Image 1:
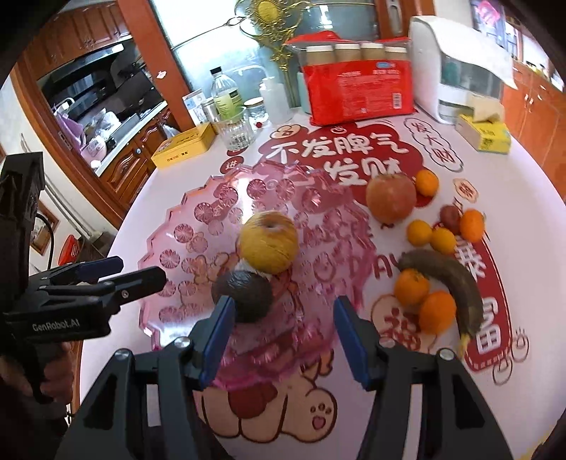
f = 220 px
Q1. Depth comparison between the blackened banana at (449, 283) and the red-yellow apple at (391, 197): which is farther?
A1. The red-yellow apple

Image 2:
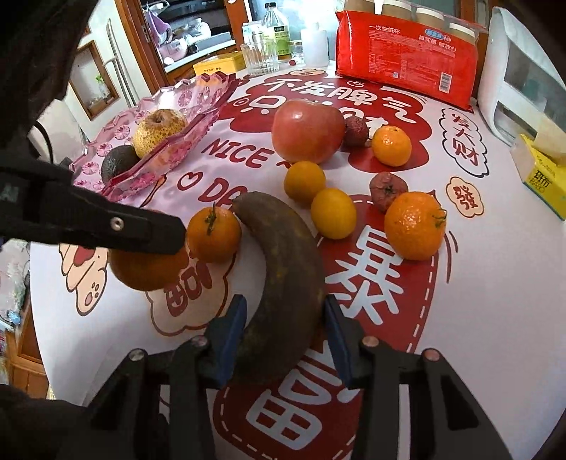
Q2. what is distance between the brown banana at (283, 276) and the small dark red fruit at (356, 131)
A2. 164mm

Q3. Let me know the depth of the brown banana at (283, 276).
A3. 105mm

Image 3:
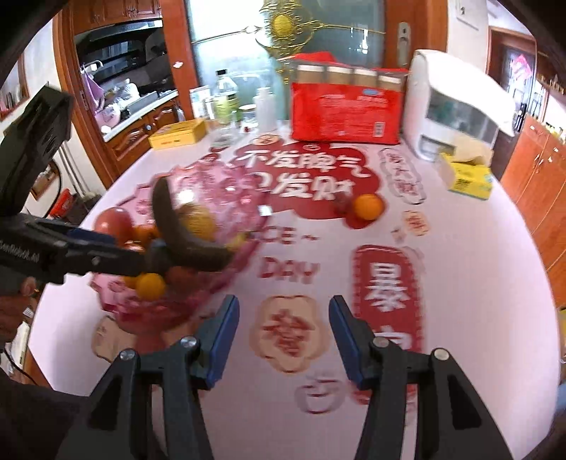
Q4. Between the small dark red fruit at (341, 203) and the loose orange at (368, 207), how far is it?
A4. 55mm

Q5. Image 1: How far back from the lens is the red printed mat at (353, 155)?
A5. 363mm

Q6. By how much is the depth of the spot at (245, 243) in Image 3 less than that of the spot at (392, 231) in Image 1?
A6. 38mm

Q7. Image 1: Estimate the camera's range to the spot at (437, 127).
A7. 375mm

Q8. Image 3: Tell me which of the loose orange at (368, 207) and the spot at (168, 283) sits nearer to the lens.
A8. The spot at (168, 283)

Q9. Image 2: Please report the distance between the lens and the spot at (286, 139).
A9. 169mm

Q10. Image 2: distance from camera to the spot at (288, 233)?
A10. 121mm

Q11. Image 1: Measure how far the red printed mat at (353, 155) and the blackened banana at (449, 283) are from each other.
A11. 278mm

